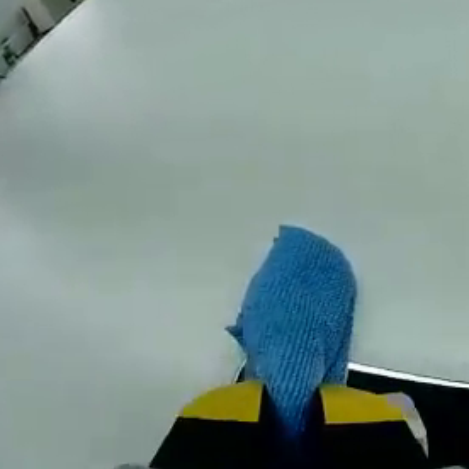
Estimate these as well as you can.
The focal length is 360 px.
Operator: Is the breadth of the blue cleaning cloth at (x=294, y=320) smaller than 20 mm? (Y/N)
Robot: N
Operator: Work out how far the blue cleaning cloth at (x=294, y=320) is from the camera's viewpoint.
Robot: 0.102 m
